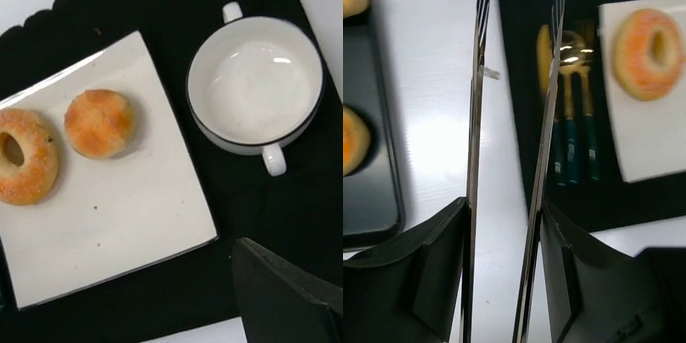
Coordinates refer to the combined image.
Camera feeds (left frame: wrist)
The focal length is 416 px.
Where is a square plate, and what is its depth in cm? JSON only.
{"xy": [109, 227], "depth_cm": 39.8}
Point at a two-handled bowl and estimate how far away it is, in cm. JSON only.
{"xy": [256, 86], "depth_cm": 36.8}
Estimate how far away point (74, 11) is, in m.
0.436
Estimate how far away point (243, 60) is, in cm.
36.2
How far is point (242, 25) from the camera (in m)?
0.340
